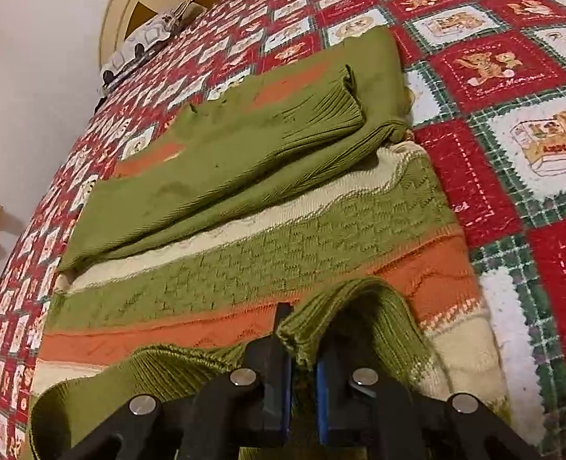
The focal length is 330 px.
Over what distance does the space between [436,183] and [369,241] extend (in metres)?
0.042

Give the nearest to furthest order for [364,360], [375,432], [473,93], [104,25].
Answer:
[375,432] < [364,360] < [473,93] < [104,25]

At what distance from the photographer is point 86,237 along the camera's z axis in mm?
319

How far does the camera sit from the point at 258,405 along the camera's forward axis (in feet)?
0.237

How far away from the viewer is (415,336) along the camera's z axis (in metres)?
0.103

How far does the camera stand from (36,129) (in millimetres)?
1699

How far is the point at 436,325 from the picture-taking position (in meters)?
0.106

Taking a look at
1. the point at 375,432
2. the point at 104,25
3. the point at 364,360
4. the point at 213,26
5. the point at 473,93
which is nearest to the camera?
the point at 375,432

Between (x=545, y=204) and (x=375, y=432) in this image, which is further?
(x=545, y=204)

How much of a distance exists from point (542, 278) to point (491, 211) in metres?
0.041

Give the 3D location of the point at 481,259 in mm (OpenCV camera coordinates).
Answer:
(83, 12, 118)

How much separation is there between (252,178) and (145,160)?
0.826 ft

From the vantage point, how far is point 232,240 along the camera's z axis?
20.7cm

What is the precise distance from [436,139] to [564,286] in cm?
11.3

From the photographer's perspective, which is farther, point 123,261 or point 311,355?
point 123,261

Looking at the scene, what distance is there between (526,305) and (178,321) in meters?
0.185

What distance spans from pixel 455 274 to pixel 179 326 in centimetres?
15.5

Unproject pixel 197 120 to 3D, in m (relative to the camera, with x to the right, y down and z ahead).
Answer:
(-0.107, -0.135, 0.380)

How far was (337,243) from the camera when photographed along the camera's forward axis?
15.7 cm

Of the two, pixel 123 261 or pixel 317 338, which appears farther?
pixel 123 261

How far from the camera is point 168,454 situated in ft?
0.198

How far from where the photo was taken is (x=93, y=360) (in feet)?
0.711

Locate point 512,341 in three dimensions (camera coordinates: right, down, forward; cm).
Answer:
(8.4, 4.2, 9.3)
